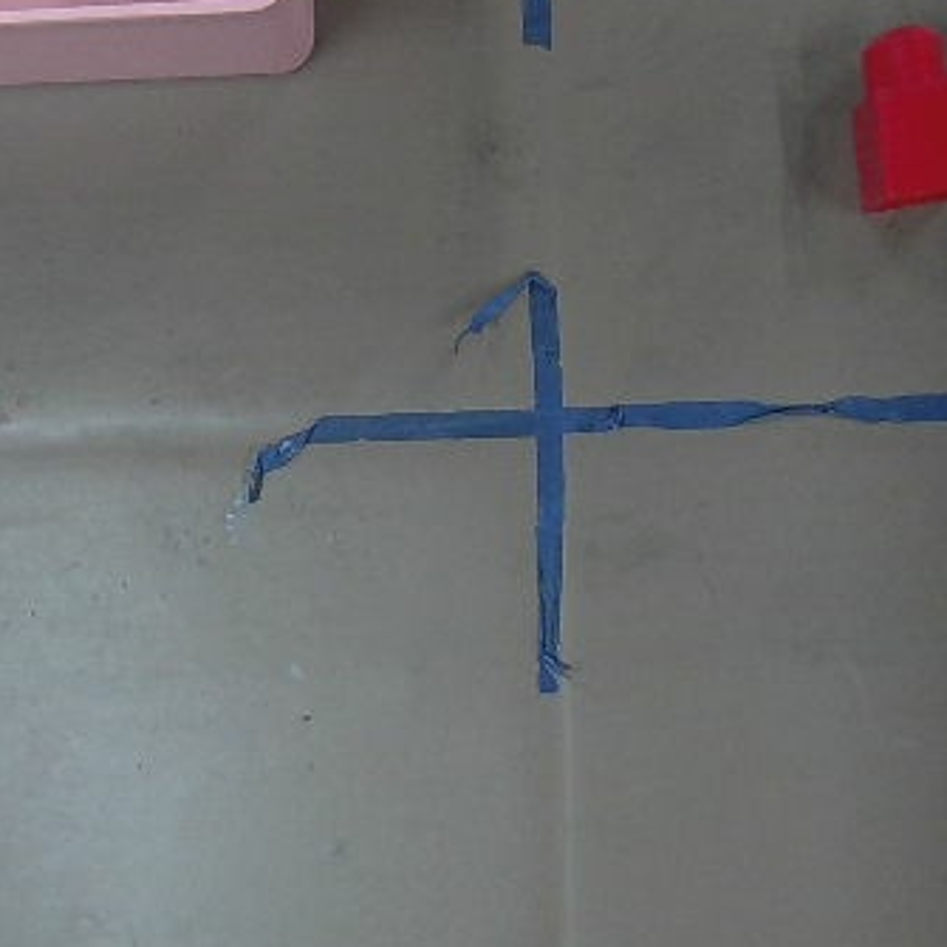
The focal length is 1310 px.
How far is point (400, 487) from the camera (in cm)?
49.1
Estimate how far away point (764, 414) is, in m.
0.480
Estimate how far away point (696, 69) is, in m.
0.470
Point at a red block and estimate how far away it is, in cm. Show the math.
Position in the image: (917, 117)
Endpoints: (903, 30), (924, 201)
Apparent span = √((924 - 903)² + (201 - 30)²) = 172 px
Physical span ≈ 5.9 cm
Distance = focal length × physical span / apparent span = 1310 × 5.9 / 172 = 44.9 cm
